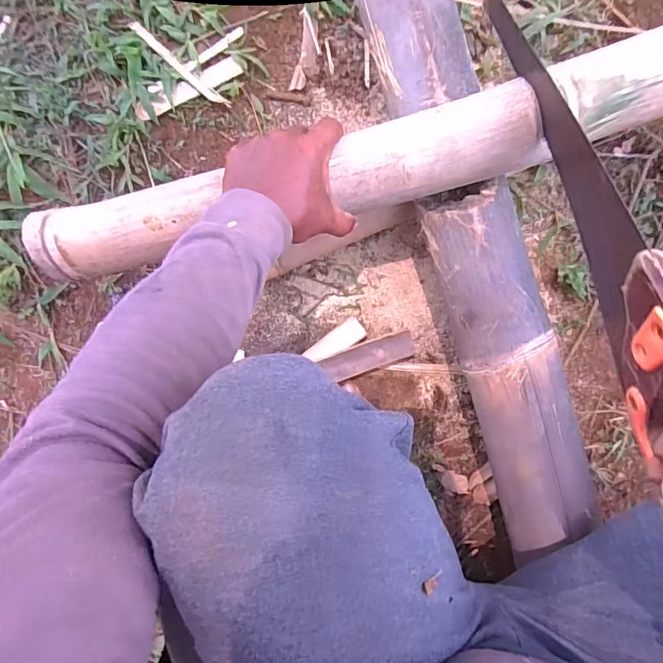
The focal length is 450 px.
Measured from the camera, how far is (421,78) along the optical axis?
455 millimetres

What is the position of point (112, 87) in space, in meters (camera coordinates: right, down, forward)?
(-0.309, -0.345, 0.636)

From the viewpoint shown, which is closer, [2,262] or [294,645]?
[294,645]

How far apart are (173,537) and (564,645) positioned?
0.336 m

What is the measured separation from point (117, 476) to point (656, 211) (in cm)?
66.1

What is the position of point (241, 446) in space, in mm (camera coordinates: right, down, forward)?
(-38, 49, 193)

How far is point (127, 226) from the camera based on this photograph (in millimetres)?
446

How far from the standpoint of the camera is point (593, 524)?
0.455 metres

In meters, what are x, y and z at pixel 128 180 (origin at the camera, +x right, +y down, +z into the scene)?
(-0.279, -0.208, 0.620)

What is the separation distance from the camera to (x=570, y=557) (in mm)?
419

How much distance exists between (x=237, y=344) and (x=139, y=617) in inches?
7.15

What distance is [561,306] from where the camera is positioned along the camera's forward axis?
1.906ft

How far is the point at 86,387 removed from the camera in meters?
0.247

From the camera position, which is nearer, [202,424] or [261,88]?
[202,424]

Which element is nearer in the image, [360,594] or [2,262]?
[360,594]

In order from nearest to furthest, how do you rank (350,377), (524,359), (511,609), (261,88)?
(511,609), (524,359), (350,377), (261,88)

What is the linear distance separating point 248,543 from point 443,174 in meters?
0.354

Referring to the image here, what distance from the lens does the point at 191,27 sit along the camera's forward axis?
625 millimetres

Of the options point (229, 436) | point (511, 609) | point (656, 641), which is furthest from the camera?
point (511, 609)

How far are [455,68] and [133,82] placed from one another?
431mm

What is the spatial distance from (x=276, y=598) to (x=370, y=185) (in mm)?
338

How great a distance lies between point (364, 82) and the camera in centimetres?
61.9

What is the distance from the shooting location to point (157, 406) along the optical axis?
265mm
